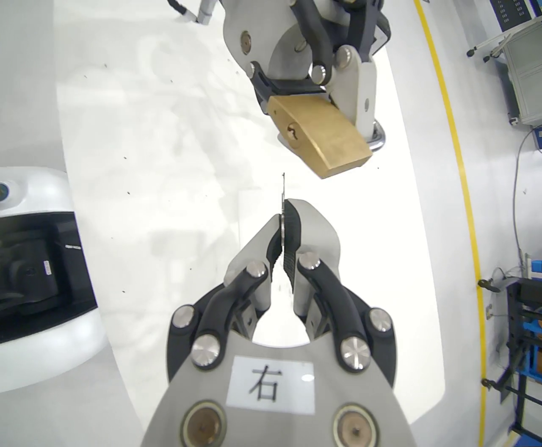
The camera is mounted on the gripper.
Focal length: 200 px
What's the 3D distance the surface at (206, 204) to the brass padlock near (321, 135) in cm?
24.5
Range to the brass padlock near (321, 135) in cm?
9.1
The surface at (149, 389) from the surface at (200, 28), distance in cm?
57.2
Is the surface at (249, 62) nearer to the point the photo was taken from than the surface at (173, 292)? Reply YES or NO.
YES
